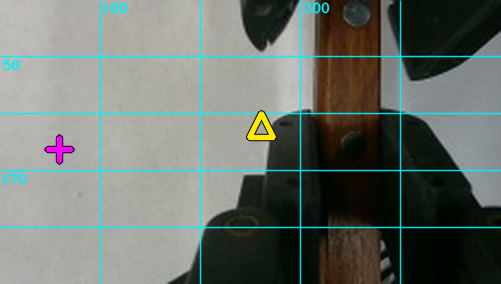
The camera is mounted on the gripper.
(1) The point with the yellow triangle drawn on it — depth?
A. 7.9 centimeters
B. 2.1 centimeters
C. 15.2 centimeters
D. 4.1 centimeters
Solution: C
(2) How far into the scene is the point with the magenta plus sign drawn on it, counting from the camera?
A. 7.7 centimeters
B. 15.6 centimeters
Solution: B
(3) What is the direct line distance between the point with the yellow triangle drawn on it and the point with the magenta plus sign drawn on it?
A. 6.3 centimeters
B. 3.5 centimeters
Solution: A
